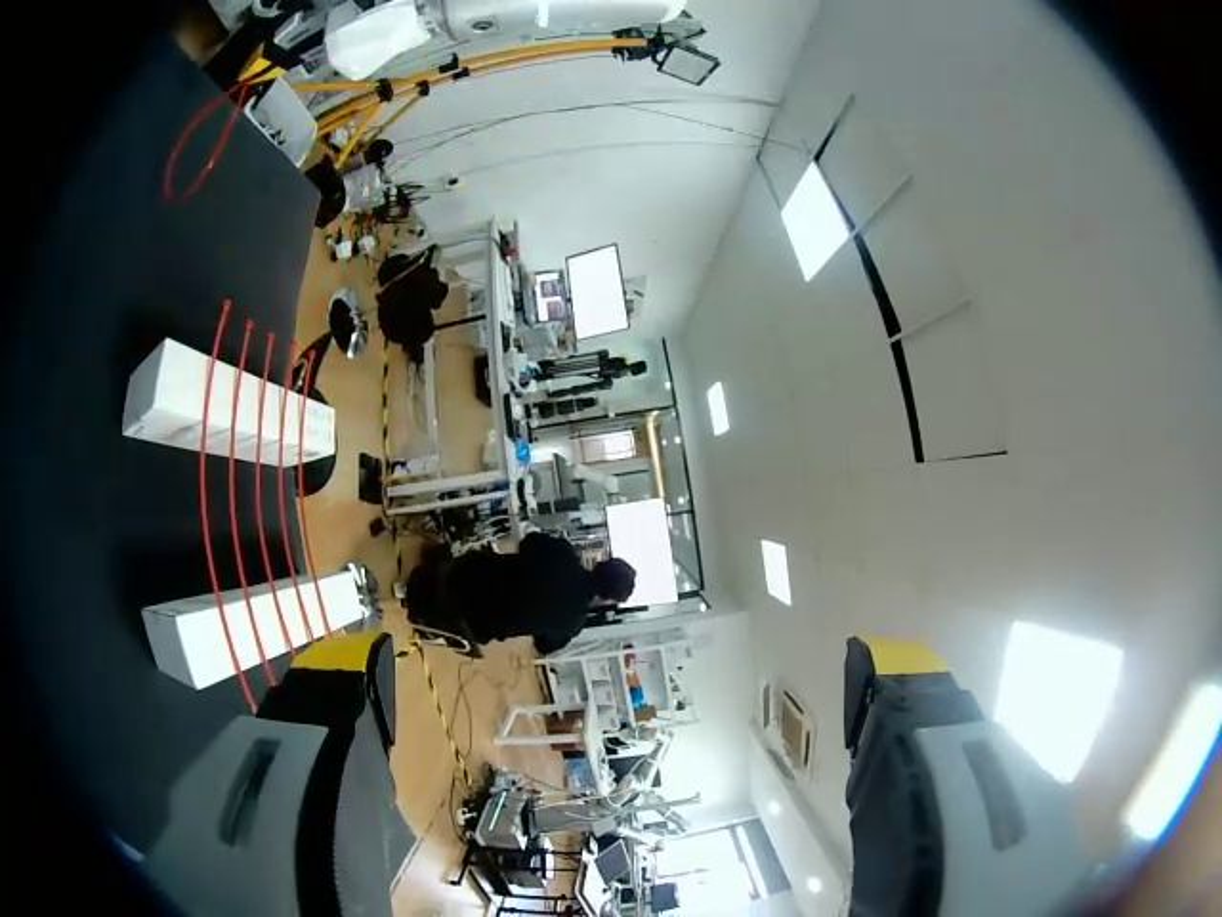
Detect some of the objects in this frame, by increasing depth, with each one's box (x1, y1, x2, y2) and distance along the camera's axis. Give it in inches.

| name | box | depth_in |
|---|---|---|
| white desk | [386, 222, 519, 537] | 75.2 |
| white monitor screen | [605, 499, 678, 606] | 89.0 |
| white monitor screen | [565, 245, 630, 340] | 93.6 |
| white desk | [495, 699, 615, 797] | 99.2 |
| white shelf | [537, 629, 697, 732] | 168.7 |

